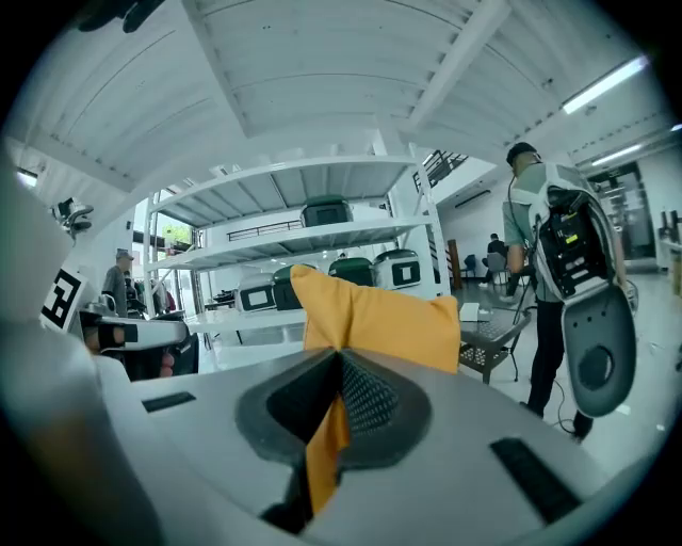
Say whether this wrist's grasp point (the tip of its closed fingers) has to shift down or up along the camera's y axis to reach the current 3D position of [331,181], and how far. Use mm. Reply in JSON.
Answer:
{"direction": "up", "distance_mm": 686}

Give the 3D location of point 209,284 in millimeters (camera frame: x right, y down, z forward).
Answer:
(-5549, 614, 5561)

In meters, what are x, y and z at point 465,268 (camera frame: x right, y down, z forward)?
(3.588, -0.038, 4.009)

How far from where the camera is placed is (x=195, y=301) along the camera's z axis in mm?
1164

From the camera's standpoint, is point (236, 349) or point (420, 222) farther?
point (236, 349)

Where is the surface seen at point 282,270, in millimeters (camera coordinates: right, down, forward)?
(-356, 5, 927)

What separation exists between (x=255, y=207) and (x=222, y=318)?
0.912 m

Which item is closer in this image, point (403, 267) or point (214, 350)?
point (403, 267)

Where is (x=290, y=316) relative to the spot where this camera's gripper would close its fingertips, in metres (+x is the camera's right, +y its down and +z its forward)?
(-0.255, 0.183, 0.665)

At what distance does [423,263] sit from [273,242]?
1178mm

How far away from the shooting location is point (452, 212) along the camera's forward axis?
404.9 centimetres

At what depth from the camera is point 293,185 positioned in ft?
3.339

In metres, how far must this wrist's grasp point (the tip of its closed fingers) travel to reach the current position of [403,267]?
0.987

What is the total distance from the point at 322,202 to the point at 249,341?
287.0 centimetres

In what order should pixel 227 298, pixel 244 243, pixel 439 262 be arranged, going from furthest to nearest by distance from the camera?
pixel 227 298 → pixel 439 262 → pixel 244 243

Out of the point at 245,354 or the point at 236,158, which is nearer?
the point at 245,354

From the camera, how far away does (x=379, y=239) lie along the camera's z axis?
1387mm

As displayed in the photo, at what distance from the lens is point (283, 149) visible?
1.431 metres

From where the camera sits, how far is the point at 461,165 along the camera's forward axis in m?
2.574

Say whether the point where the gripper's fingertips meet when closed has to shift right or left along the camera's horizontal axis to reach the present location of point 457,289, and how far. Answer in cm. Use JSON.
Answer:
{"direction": "right", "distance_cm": 273.4}

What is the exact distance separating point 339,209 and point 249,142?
1391 millimetres

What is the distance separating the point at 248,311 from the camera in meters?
0.946

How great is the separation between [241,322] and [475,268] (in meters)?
5.067

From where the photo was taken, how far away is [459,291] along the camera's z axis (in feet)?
10.047

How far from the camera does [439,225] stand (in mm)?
876

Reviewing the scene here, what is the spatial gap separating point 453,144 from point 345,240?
6.748 ft

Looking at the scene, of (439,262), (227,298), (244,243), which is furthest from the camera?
(227,298)
